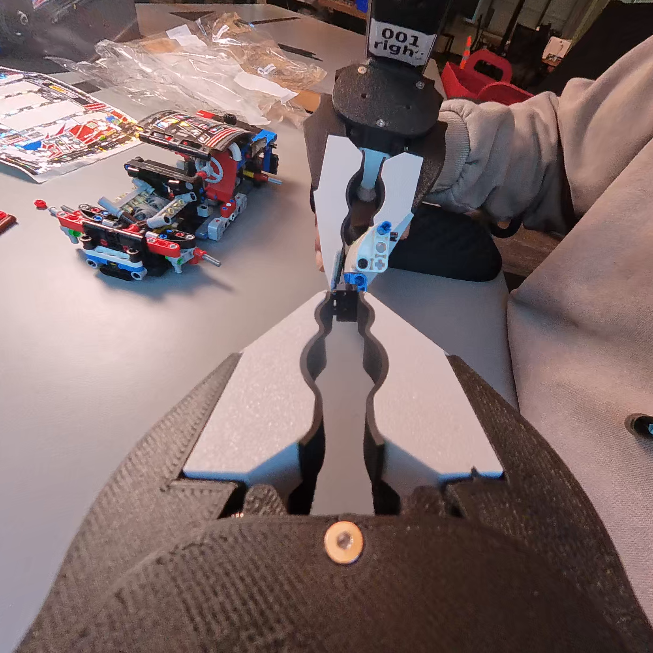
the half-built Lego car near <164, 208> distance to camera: 25.4 cm
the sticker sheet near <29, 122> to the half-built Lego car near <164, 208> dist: 22.9 cm
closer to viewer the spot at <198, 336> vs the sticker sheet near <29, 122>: the spot at <198, 336>
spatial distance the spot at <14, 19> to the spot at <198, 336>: 52.0 cm
